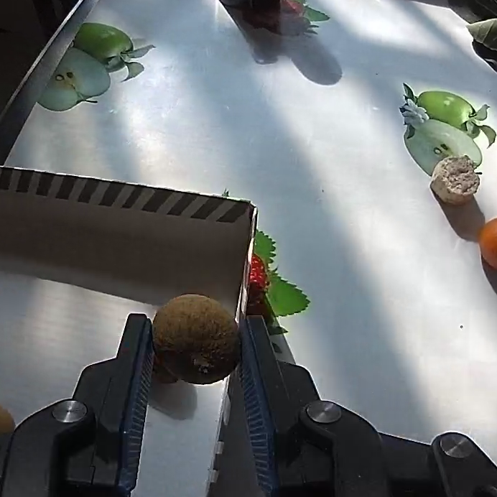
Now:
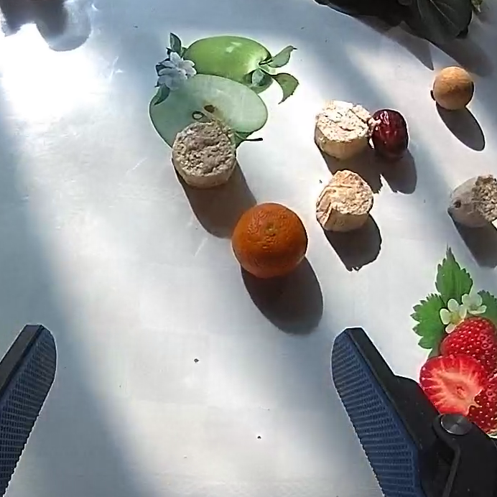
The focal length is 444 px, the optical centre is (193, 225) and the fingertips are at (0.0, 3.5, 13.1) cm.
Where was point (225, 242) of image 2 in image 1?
[471, 243]
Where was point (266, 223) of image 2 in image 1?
out of view
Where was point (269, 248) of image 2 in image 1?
out of view
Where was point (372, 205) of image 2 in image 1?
out of view
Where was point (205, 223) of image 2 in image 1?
[455, 229]
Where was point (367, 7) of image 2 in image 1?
out of view
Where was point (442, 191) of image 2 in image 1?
out of view
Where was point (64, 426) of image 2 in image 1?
[378, 375]
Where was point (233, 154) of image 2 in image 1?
[478, 180]
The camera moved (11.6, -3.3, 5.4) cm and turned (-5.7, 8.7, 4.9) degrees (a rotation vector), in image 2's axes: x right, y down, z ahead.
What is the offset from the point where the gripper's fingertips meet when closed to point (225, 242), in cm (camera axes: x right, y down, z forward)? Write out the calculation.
Match in image 1: (471, 243)
Lens distortion: too large to triangulate
Estimated depth ≈ 19.8 cm
Right of the camera = (x - centre x) × depth / focal length = (225 - 193) × 19.8 / 444 = 1.4 cm
Down from the camera = (y - centre y) × depth / focal length = (242 - 225) × 19.8 / 444 = 0.8 cm
Offset = (right, down, depth) - fingertips = (1.4, 0.8, 19.8) - (0.0, 3.5, 13.1) = (1.4, -2.7, 6.7) cm
Would closing now pinch that exact spot? no
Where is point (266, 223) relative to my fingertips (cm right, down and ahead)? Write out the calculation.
Match in image 1: out of view, so can't triangulate
Estimated depth ≈ 17.6 cm
Right of the camera = (x - centre x) × depth / focal length = (266 - 193) × 17.6 / 444 = 2.9 cm
Down from the camera = (y - centre y) × depth / focal length = (223 - 225) × 17.6 / 444 = -0.1 cm
Offset = (right, down, depth) - fingertips = (2.9, -0.1, 17.6) - (0.0, 3.5, 13.1) = (2.9, -3.6, 4.5) cm
Would closing now pinch that exact spot? no
